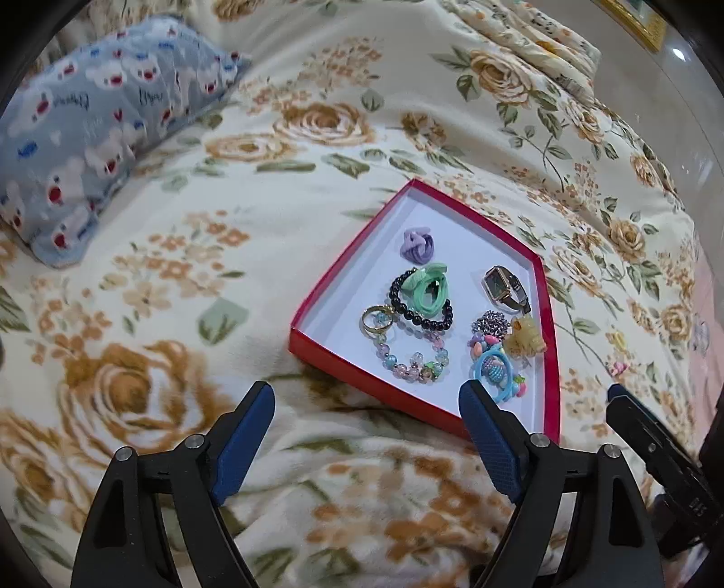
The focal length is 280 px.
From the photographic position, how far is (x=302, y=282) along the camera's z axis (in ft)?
0.790

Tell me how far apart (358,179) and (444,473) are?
382mm

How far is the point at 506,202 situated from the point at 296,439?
53.0cm

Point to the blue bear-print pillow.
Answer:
(90, 135)

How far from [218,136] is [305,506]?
541mm

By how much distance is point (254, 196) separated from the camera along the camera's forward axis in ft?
0.983

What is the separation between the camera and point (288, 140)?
40.6 cm

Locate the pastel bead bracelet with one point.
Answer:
(412,373)

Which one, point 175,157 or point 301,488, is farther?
point 175,157

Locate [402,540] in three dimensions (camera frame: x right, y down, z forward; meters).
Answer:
(0.020, 0.127, 0.114)

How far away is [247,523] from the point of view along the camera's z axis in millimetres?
115

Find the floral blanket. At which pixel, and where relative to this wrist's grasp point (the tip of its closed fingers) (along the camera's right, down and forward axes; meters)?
(180,270), offset (-0.174, -0.072, 0.088)

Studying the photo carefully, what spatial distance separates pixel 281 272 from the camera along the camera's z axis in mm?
243

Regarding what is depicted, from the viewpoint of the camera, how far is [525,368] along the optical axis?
0.771 feet

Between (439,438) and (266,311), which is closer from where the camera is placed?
(439,438)

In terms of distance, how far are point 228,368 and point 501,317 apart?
0.819ft

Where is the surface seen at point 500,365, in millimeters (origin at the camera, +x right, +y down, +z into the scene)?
(114, 48, 216)

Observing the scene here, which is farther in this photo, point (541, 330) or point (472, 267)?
point (472, 267)

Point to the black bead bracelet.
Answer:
(428,323)

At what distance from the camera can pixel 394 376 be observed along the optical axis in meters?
0.191

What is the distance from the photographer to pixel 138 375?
0.511ft
